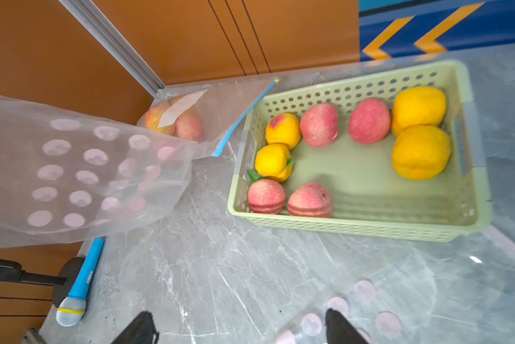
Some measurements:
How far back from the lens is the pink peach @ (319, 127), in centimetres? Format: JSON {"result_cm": 37.2}
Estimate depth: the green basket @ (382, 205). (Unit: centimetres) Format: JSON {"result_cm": 34.1}
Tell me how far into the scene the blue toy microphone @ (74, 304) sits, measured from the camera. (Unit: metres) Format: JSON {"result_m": 0.504}
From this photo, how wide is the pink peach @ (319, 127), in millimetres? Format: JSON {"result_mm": 56}
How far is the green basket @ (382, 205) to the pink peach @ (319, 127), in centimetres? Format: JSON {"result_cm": 14.2}
